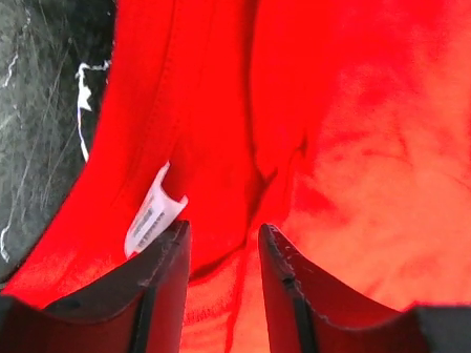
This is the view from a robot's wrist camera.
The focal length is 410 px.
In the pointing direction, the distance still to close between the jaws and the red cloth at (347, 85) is 0.041 m.
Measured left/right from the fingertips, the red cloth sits 0.045 m to the right.
